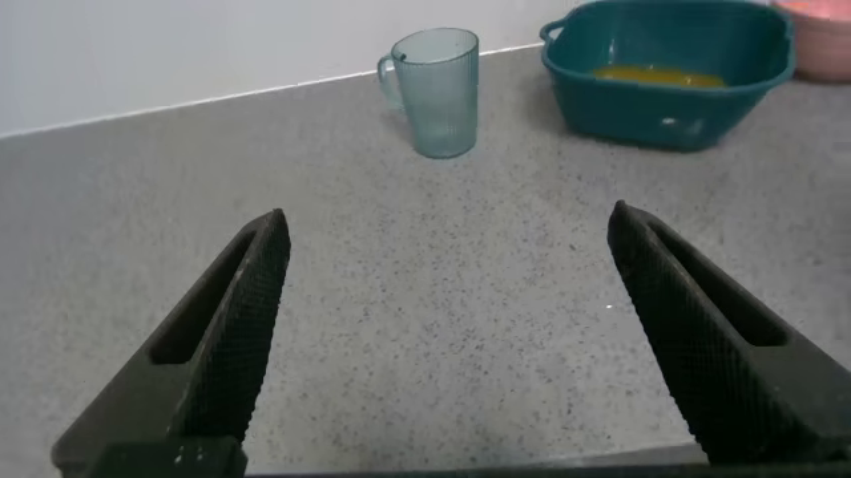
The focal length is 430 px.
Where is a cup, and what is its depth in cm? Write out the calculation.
Position in the image: (439, 92)
Endpoints: (428, 29), (428, 157)
Size in pixels = 157 - 29 = 128 px
Actual size ~ 12.8 cm
Distance from the camera = focal length * actual size / size in pixels = 430 * 12.8 / 128 = 43.0 cm
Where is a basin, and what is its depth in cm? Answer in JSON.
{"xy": [666, 113], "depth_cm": 36.9}
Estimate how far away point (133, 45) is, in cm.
59.9
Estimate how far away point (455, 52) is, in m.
0.434
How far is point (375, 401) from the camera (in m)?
0.279
